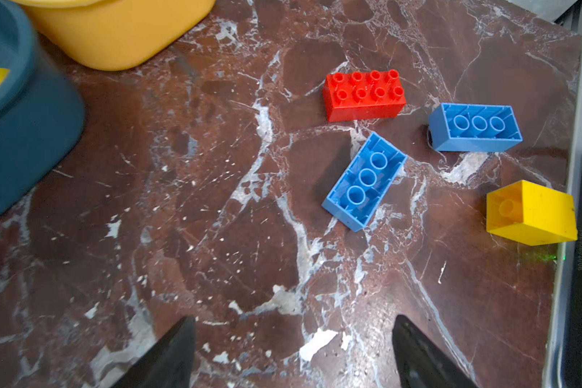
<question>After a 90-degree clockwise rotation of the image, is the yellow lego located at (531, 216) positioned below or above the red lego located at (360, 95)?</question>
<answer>below</answer>
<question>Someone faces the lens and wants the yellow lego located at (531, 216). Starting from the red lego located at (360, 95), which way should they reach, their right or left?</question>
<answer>left</answer>
